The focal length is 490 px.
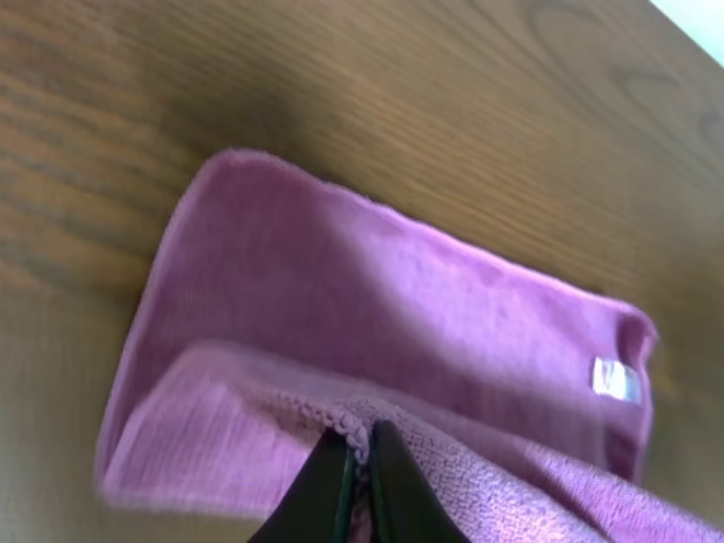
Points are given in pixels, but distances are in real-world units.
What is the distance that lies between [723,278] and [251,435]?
452mm

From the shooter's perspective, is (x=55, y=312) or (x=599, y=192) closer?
(x=55, y=312)

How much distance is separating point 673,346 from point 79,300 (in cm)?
40.0

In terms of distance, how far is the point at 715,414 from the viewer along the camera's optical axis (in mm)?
397

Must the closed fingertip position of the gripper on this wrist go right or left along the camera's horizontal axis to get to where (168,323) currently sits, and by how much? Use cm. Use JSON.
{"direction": "left", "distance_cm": 7.0}

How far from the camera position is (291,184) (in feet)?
0.702

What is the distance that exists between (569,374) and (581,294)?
0.172 feet

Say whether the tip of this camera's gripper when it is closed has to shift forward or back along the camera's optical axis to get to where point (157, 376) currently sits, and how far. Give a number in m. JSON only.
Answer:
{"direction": "forward", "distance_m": 0.080}

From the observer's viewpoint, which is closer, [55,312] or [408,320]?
[55,312]

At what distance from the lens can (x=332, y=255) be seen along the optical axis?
21.9cm

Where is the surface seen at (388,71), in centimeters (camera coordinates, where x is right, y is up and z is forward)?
(1.4, 10.6, 26.0)

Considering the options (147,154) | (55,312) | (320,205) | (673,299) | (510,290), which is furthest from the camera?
(673,299)

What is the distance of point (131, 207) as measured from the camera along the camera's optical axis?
181 mm

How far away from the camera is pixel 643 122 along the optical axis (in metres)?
0.404

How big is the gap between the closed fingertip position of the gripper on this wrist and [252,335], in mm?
108

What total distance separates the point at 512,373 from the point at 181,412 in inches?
6.90

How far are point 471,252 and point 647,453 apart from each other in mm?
207

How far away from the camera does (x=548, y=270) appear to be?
1.008 feet

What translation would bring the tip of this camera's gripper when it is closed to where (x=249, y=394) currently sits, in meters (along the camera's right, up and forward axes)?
(-0.041, -0.013, 0.090)

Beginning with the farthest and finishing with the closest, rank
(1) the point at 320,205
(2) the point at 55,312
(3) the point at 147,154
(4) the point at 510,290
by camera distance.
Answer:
(4) the point at 510,290
(1) the point at 320,205
(3) the point at 147,154
(2) the point at 55,312

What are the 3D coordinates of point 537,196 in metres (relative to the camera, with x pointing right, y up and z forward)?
(0.112, 0.048, 0.313)

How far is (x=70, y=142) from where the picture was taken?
0.568 feet

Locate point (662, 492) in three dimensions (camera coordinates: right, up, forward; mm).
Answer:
(210, -155, 340)

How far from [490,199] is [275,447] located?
0.185 meters

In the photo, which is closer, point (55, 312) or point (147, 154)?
point (55, 312)

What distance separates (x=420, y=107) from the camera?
269 millimetres

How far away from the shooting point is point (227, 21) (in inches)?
8.41
